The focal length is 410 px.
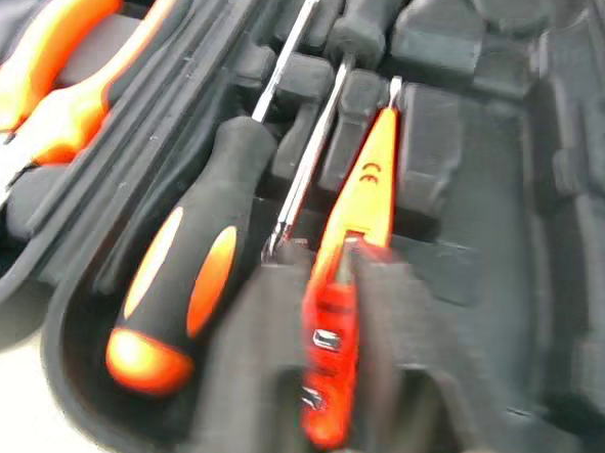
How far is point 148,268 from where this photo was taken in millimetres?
101

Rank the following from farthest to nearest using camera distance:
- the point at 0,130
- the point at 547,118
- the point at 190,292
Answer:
the point at 547,118 > the point at 0,130 > the point at 190,292

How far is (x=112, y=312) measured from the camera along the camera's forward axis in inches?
3.98

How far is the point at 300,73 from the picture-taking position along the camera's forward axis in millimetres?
143

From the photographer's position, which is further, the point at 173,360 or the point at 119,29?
the point at 119,29

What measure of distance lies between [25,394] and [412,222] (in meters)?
0.118

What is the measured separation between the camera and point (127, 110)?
0.123m

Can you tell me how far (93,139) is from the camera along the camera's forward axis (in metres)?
0.116

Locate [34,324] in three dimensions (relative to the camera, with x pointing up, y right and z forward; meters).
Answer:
(-0.026, -0.071, 0.105)

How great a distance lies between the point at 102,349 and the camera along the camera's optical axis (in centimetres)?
9.7

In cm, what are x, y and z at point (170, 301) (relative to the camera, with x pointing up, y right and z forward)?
(-1.8, -3.2, 9.6)

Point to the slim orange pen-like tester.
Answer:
(351, 283)

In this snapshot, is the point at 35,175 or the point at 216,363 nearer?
the point at 216,363

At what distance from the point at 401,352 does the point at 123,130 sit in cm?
9.9

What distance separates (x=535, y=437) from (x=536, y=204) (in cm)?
7.3

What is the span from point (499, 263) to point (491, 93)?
7.4 cm

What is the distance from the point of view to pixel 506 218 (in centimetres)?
13.7

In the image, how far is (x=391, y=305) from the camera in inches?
3.23
